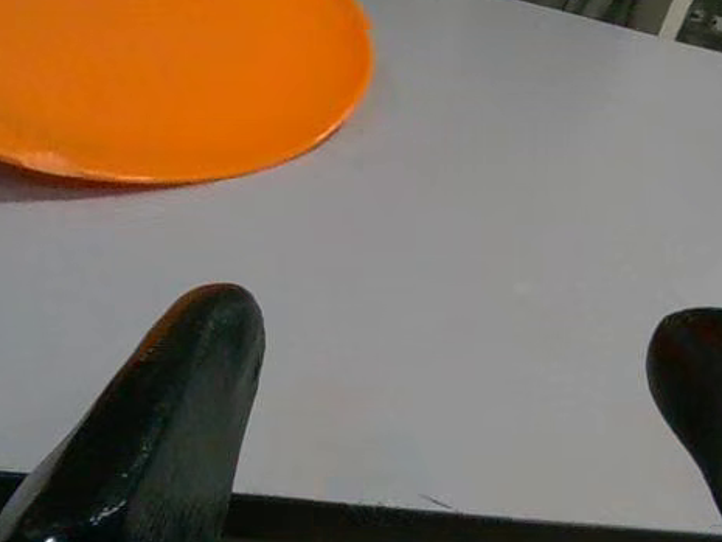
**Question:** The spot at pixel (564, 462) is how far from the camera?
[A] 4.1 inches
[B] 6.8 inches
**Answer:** B

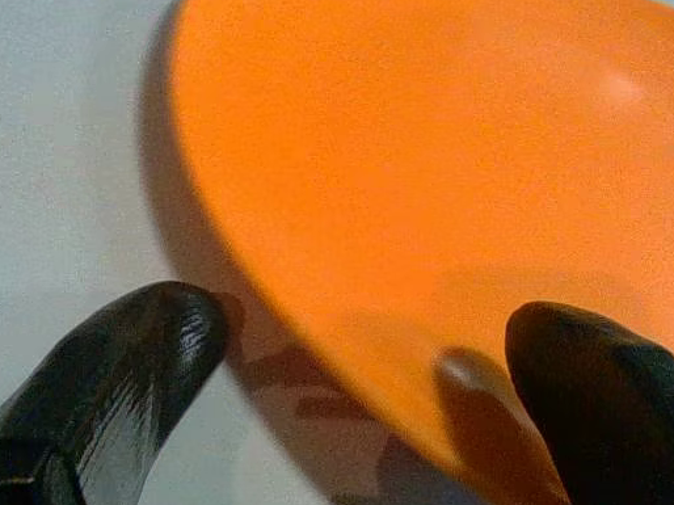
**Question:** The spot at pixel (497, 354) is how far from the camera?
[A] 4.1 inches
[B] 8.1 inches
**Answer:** A

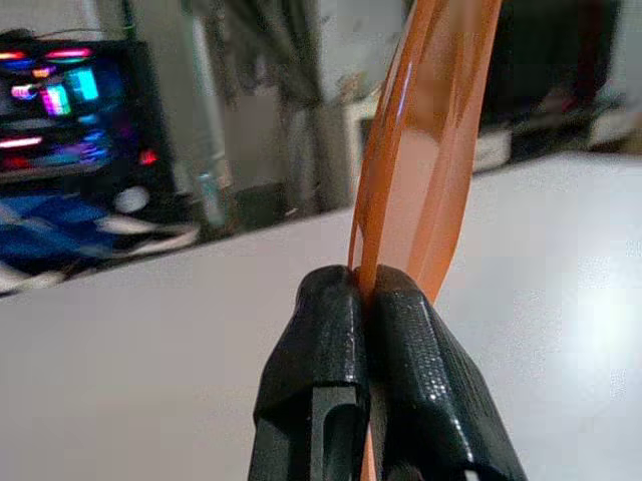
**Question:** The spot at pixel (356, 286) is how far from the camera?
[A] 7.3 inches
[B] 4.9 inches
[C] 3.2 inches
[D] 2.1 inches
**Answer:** C

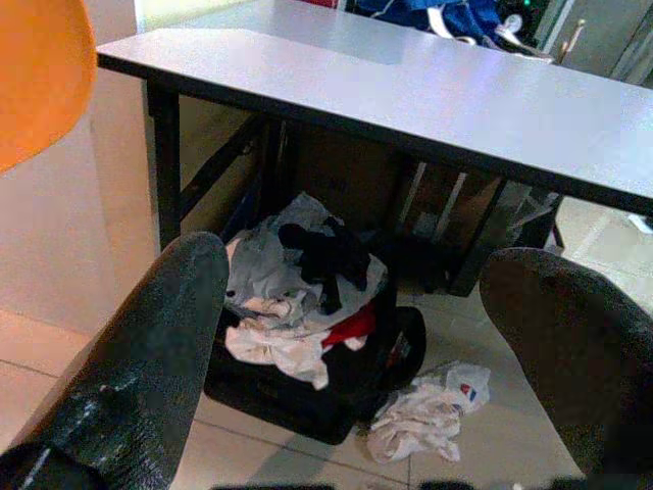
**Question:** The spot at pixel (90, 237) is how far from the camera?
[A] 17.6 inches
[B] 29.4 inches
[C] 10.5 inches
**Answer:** B

